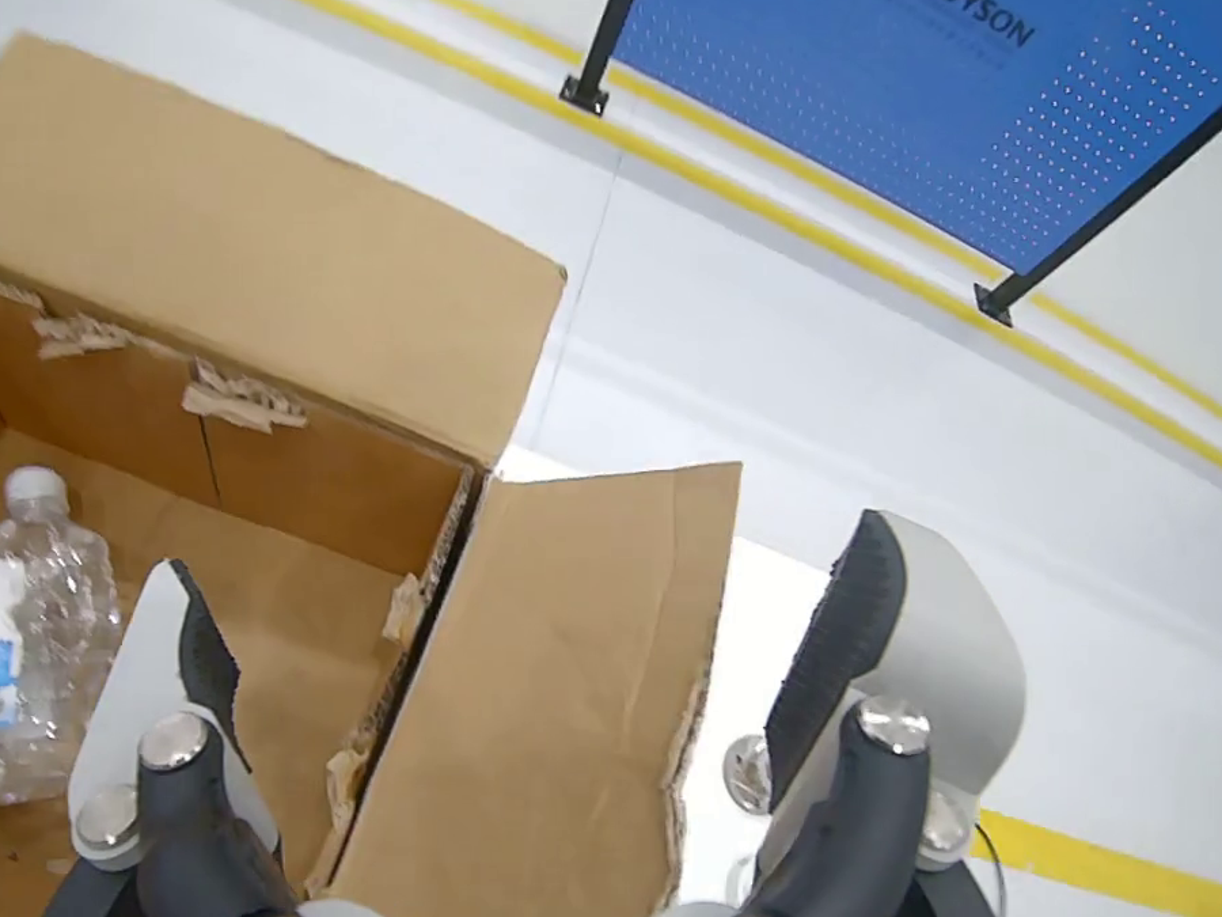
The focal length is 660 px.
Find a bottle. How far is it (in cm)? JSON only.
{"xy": [40, 610], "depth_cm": 33.9}
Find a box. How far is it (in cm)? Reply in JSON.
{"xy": [269, 360], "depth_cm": 30.7}
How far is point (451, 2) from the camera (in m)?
1.848
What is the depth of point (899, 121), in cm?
178.7
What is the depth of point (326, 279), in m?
0.321
